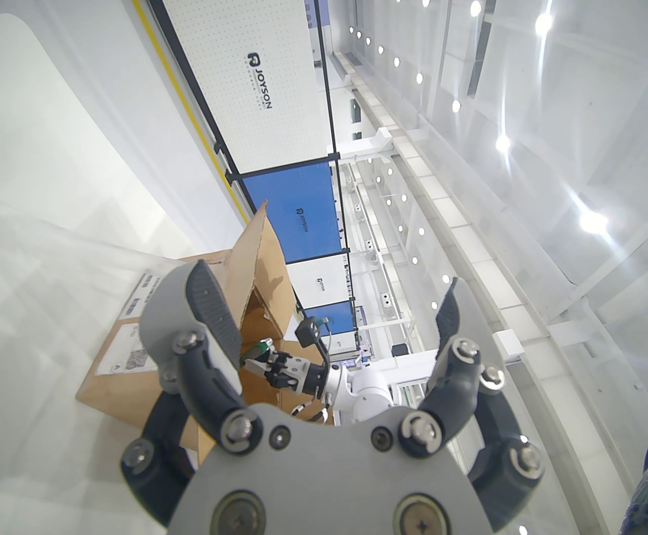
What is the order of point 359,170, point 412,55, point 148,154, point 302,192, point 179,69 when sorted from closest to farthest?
point 148,154 < point 179,69 < point 302,192 < point 412,55 < point 359,170

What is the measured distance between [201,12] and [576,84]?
4.64 meters

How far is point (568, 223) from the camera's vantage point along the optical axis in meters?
3.69

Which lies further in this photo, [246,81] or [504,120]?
[504,120]

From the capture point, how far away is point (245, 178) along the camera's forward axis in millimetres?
2532

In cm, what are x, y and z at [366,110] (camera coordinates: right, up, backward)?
(110.7, 493.2, -748.4)

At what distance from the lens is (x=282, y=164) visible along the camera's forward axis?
8.061ft

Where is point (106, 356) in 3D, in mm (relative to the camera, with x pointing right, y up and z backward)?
(-296, -117, -300)

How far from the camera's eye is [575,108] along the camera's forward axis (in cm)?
308.0

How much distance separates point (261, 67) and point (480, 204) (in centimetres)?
515.8

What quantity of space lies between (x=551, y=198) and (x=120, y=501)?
553.5cm

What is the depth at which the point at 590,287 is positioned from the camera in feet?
11.72

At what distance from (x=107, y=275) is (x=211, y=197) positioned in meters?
2.04

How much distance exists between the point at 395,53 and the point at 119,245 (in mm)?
8694

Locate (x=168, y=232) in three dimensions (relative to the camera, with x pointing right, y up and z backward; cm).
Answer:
(-34.1, 7.3, -49.7)

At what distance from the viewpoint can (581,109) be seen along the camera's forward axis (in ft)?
9.83

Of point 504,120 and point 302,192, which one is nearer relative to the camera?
point 302,192

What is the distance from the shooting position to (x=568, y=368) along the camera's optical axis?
3.95 meters

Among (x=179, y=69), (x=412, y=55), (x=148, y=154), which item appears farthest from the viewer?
(x=412, y=55)

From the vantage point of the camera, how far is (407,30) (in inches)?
226.16

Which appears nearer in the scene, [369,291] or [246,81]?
[246,81]

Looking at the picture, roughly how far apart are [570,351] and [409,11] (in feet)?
26.93

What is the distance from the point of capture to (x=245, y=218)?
9.275ft
